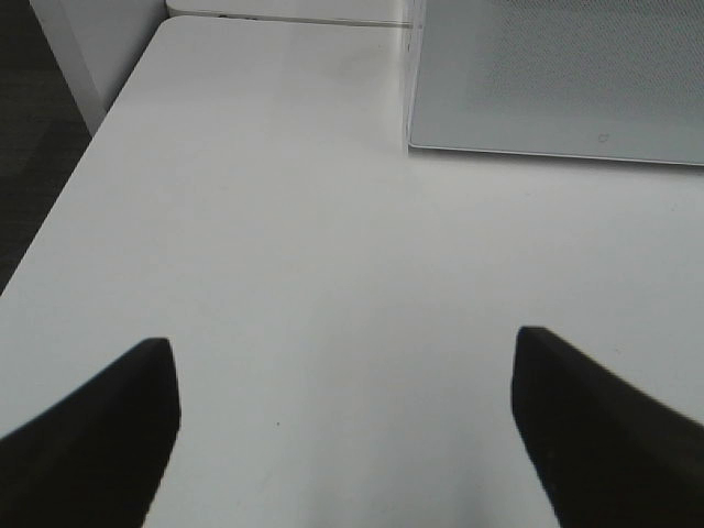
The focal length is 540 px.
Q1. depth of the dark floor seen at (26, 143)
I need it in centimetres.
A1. 195.6 centimeters

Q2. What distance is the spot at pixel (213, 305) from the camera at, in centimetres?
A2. 43.5 centimeters

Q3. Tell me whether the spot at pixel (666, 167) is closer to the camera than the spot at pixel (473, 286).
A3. no

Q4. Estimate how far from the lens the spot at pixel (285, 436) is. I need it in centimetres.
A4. 36.8 centimeters

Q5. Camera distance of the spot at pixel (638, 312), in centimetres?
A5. 43.0 centimeters

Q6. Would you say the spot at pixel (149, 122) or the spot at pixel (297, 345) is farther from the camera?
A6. the spot at pixel (149, 122)

